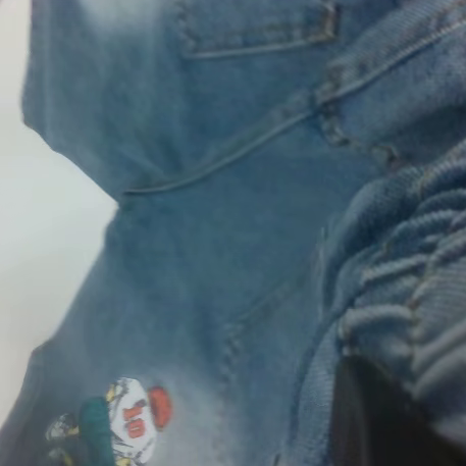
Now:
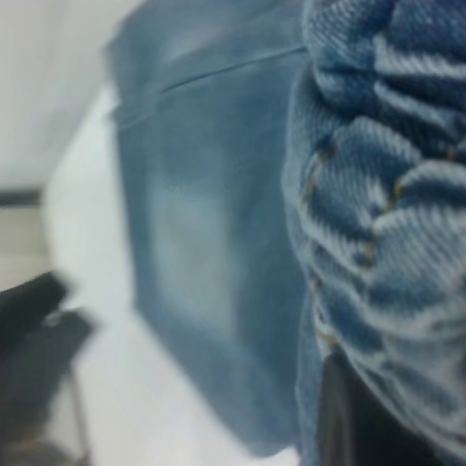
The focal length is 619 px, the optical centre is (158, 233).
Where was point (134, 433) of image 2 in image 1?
[0, 337]
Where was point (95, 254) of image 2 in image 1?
out of view
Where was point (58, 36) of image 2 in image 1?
out of view
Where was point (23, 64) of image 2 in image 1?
out of view
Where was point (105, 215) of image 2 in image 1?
out of view
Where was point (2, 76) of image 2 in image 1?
out of view
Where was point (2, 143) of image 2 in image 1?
out of view
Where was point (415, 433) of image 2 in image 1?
on the gripper
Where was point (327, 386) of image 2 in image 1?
on the gripper
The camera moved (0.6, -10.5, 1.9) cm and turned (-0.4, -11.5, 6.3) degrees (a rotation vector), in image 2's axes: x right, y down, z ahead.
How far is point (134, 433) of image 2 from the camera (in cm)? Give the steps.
Same point in image 1: (0, 337)
Lens distortion: small
Corrected for the turn = (0, 337) rotated by (0.4, 11.5, -6.3) degrees = (139, 339)
Disparity in y = 339 - 433 = -94 px
Pixels from centre = 339 - 233 = 106 px
Depth = (focal length · move down - pixels from centre · move ahead) / disparity = (619 · (-10.5) - 106 · 1.9) / (-94) = (-6499.5 - 201.4) / (-94) = -6700.9 / (-94) = 71.3 cm
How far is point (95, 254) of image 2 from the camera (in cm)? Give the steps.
Same point in image 1: out of view, so can't triangulate
Depth by eye ≈ 79.8 cm
